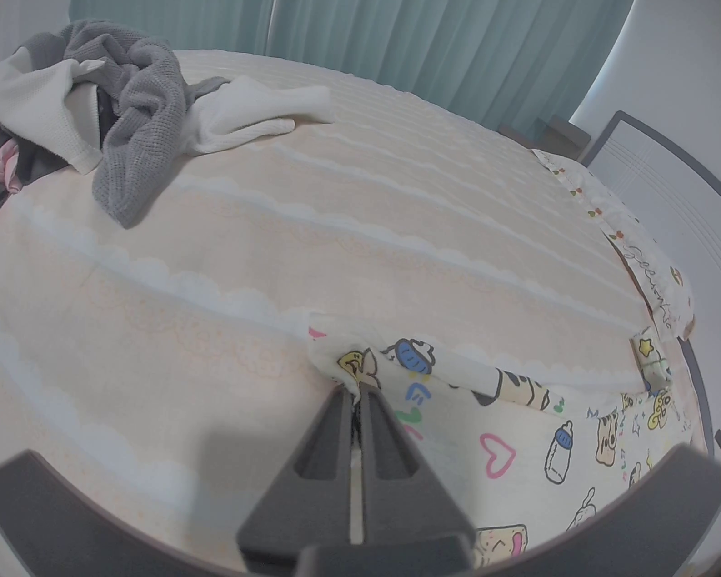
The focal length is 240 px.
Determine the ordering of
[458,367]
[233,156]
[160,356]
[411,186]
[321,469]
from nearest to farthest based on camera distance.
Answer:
[321,469] < [160,356] < [458,367] < [233,156] < [411,186]

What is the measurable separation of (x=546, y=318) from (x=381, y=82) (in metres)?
1.226

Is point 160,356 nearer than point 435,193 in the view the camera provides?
Yes

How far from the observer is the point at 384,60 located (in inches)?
30.84

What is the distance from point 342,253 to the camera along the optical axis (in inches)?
5.28

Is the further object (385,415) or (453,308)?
(453,308)

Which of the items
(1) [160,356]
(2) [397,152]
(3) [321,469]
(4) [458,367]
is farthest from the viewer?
(2) [397,152]

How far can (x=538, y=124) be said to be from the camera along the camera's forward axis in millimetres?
972

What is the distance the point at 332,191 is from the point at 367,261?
7.0 centimetres

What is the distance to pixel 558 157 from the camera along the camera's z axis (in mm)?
591

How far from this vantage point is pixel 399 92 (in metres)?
0.654

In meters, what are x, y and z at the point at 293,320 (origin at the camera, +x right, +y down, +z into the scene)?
(-0.030, 0.014, 0.102)

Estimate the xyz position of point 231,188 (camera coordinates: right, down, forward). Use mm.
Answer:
(-89, -67, 139)

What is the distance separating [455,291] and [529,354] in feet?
0.218

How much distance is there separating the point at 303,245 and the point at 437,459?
121 mm

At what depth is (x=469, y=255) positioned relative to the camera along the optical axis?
173 millimetres

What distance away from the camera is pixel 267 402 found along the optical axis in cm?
8.0

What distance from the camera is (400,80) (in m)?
0.860

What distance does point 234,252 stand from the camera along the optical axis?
0.369 feet

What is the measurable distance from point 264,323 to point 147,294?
0.193 feet

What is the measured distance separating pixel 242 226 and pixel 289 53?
1229mm

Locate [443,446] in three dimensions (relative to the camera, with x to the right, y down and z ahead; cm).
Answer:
(3.3, 6.3, 8.2)

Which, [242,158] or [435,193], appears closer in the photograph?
[242,158]
